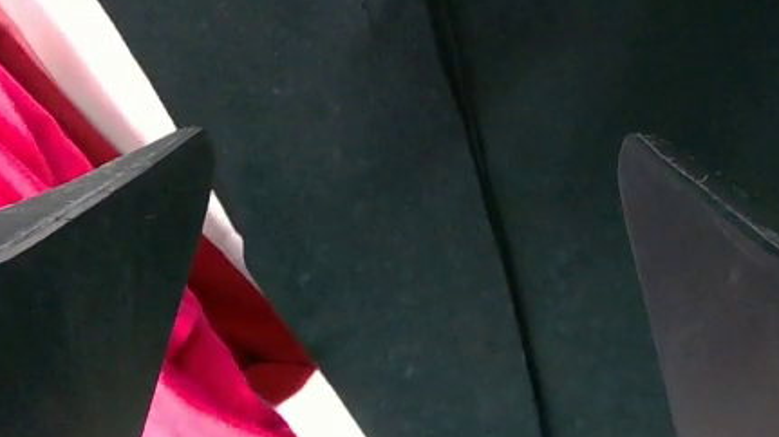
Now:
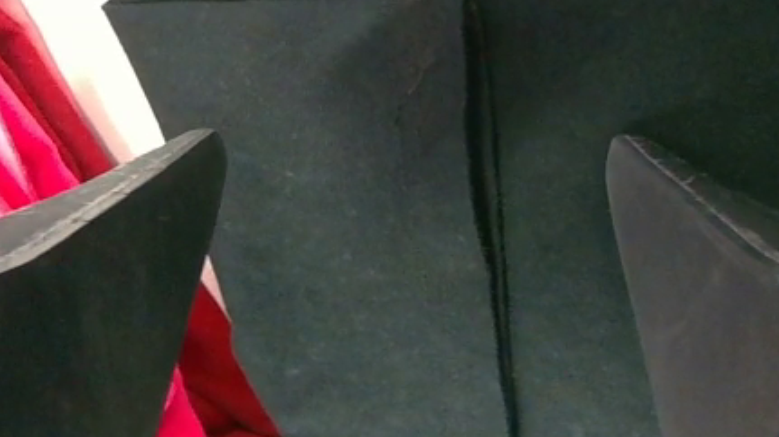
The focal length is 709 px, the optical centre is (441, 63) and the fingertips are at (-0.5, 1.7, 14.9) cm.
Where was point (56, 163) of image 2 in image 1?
[58, 132]
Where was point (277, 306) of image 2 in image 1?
[281, 215]
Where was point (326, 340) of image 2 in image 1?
[330, 240]
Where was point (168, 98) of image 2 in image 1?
[156, 52]
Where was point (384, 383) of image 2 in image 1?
[391, 267]
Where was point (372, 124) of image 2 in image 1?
[343, 15]
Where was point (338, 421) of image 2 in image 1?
[353, 312]
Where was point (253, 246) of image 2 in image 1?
[252, 163]
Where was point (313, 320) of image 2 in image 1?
[315, 223]
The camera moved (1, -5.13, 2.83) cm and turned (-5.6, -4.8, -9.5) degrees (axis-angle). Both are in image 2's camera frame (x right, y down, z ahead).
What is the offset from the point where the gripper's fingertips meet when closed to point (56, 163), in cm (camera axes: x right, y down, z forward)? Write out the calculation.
Match in image 1: (58, 132)
Lens distortion: small
Corrected for the turn = (58, 132) rotated by (5.6, 4.8, 9.5) degrees = (131, 5)
Parallax in y = 5 - 163 = -158 px
Pixels from centre = 5 - 63 = -58 px
Depth = (focal length * move down - pixels from centre * move ahead) / parallax = (709 * (-5.13) - (-58) * 2.83) / (-158) = (-3637.17 - (-164.14)) / (-158) = -3473.03 / (-158) = 22.0 cm
Right of the camera: about -12.1 cm
Down from the camera: about 3.1 cm
From the fingertips = (right, down, depth) - fingertips = (-12.1, 3.1, 22.0) - (-0.5, 1.7, 14.9) = (-11.6, 1.4, 7.1) cm
Is that point where the fingertips would close? no
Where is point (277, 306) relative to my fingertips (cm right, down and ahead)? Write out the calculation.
Match in image 1: (281, 215)
Lens distortion: small
Corrected for the turn = (281, 215) rotated by (5.6, 4.8, 9.5) degrees = (328, 120)
Parallax in y = 120 - 306 = -186 px
Pixels from centre = 120 - 63 = 57 px
Depth = (focal length * move down - pixels from centre * move ahead) / parallax = (709 * (-5.13) - 57 * 2.83) / (-186) = (-3637.17 - 161.31) / (-186) = -3798.48 / (-186) = 20.4 cm
Right of the camera = (x - centre x) * depth / focal length = (277 - 441) * 20.4 / 709 = -4.7 cm
Down from the camera = (y - centre y) * depth / focal length = (306 - 63) * 20.4 / 709 = 7.0 cm
From the fingertips = (right, down, depth) - fingertips = (-4.7, 7.0, 20.4) - (-0.5, 1.7, 14.9) = (-4.2, 5.3, 5.5) cm
Is that point where the fingertips would close? no
